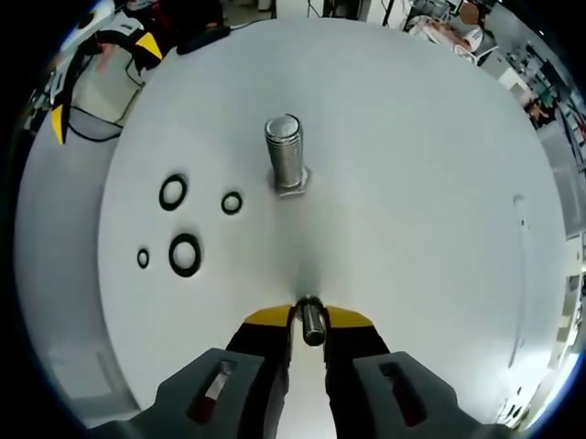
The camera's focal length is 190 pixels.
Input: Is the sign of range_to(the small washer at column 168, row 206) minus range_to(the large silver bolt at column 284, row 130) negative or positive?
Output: Positive.
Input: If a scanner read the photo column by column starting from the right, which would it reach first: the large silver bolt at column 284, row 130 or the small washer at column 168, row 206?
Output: The large silver bolt.
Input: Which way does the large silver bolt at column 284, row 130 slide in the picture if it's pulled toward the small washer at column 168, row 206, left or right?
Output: Left.
